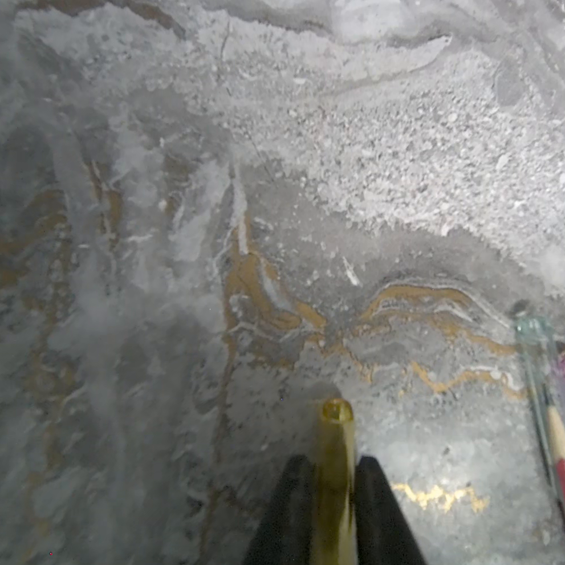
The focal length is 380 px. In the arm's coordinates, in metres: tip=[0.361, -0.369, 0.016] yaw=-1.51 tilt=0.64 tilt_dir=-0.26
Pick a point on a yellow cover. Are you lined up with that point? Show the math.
Yellow cover: at (335, 425)
Going straight down, the gripper lands at: (336, 482)
Error right in the image ≈ 0.000 m
Error up in the image ≈ 0.013 m
Image right, in the arm's axes = (cos(yaw), sin(yaw)) = (cos(-1.51), sin(-1.51)) = (0.061, -0.998)
Image up, in the arm's axes = (-sin(yaw), cos(yaw)) = (0.998, 0.061)
Move = error right × image right + error up × image up = 0.000 × (0.061, -0.998) + 0.013 × (0.998, 0.061) = (0.013, 0.001) m
New position = tip + move = (0.361, -0.369) + (0.013, 0.001) = (0.374, -0.368) m
Length of the move = √(0.013² + 0.001²) = 0.013 m
Lined up (within 0.02 m)? 0.013 < 0.02, so yes
